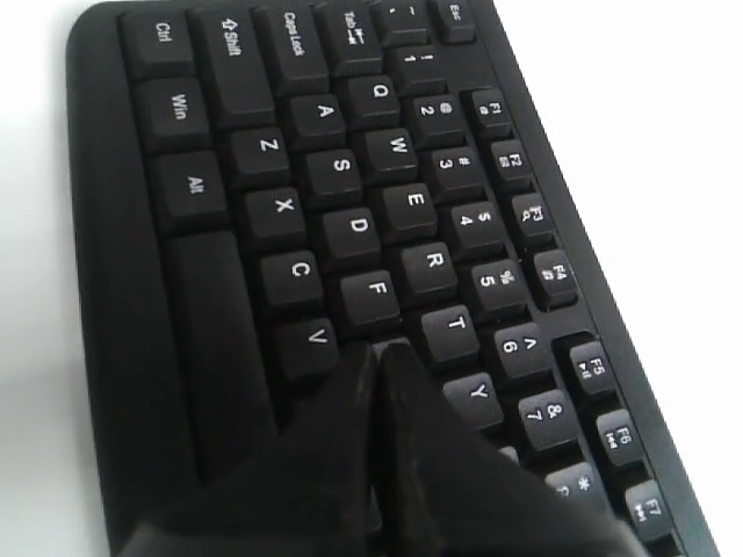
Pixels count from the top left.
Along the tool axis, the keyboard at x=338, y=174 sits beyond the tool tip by 60 mm.
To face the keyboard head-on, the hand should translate 10 mm left and 38 mm up.
